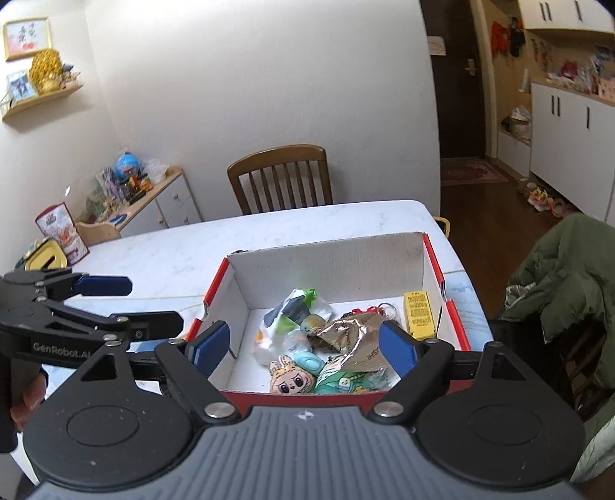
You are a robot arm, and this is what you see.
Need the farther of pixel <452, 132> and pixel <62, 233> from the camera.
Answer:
pixel <452, 132>
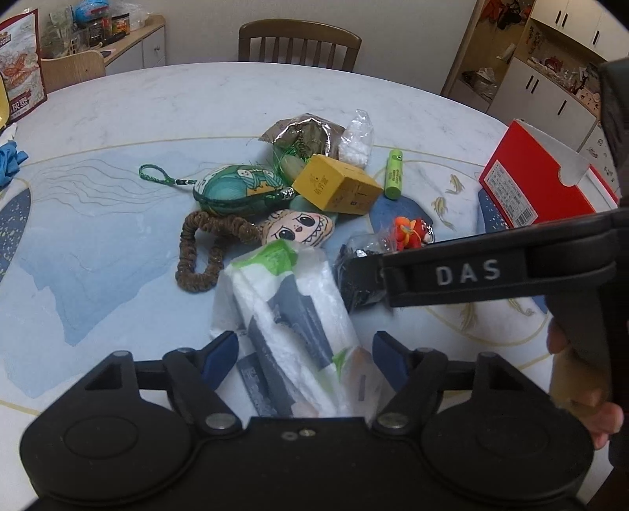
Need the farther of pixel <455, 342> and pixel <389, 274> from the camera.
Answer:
pixel <455, 342>
